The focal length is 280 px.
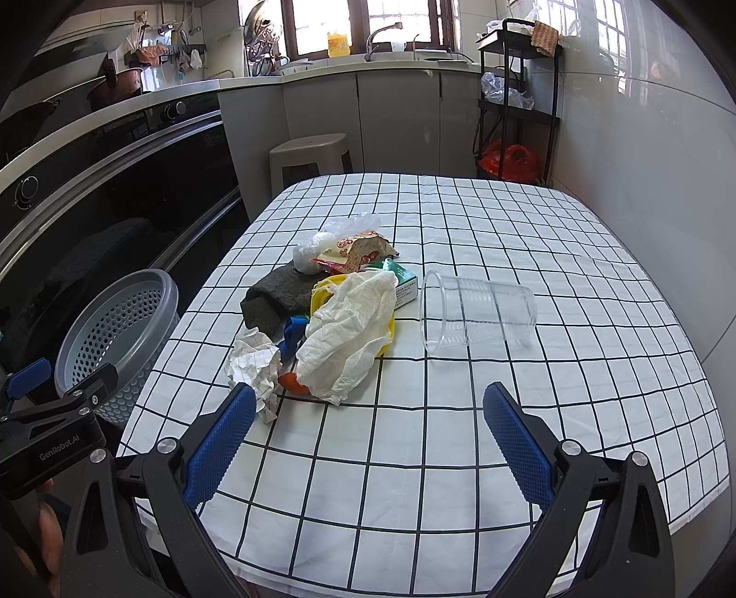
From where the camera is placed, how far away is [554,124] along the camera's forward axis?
2.010 ft

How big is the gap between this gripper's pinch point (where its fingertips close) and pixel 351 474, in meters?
0.086

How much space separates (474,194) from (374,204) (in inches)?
7.92

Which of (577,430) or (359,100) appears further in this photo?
(359,100)

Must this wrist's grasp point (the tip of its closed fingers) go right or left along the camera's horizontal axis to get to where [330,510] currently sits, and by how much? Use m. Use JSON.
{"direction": "left", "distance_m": 0.027}

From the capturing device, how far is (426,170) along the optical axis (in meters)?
1.162

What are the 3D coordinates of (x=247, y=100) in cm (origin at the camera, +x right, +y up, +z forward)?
(-44.4, 77.4, 73.9)

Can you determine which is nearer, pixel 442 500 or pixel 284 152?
pixel 442 500

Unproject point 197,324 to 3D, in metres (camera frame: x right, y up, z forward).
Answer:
(-0.204, -0.013, 0.291)

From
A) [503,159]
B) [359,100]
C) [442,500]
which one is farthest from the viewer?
[359,100]

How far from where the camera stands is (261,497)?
159 millimetres

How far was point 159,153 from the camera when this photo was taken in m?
0.463

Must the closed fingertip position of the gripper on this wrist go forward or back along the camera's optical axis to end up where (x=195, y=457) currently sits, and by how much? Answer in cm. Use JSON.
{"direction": "back", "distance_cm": 6.7}

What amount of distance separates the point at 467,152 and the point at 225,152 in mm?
987

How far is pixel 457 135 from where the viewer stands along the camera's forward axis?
101.7 cm

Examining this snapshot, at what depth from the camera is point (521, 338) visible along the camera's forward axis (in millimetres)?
244

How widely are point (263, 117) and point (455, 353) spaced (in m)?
1.147

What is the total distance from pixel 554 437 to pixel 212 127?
3.208 ft

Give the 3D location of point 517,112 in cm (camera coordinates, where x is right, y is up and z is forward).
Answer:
(46.5, 63.3, 62.9)

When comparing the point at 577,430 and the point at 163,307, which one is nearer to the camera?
the point at 577,430

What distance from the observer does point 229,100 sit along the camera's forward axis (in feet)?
2.132

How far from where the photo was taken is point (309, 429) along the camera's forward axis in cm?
19.9

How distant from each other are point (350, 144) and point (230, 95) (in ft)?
2.018

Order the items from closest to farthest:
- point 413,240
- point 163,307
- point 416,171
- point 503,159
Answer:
point 163,307
point 413,240
point 503,159
point 416,171

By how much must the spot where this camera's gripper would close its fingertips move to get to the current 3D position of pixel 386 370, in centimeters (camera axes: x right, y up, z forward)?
(1.3, -1.0, 10.4)

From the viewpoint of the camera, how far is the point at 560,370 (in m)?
0.212

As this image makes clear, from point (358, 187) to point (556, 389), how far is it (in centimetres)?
49.7
